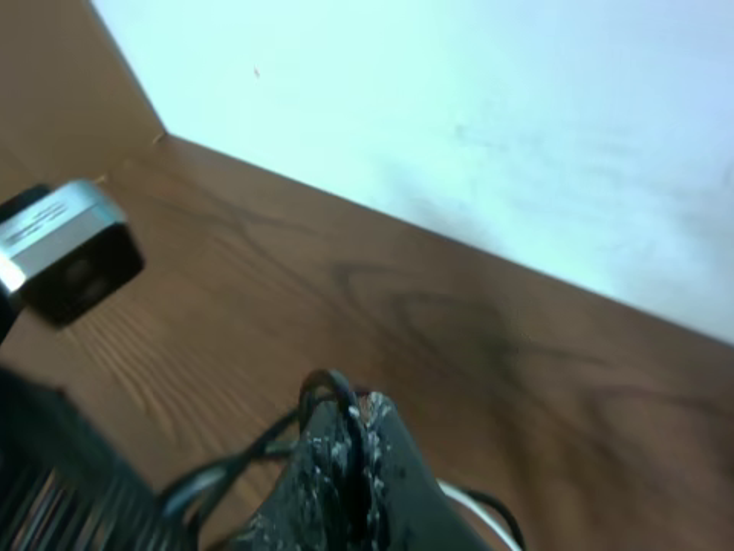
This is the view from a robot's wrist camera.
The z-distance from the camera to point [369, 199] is 0.62 metres.
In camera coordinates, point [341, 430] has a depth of 0.08 metres.
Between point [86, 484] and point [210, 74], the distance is 0.63 metres.
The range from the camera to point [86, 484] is 0.14 metres.
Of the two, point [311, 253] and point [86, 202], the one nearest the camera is point [86, 202].
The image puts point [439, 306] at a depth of 0.52 metres.
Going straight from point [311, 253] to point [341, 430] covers 0.54 metres.
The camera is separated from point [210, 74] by 0.65 metres.
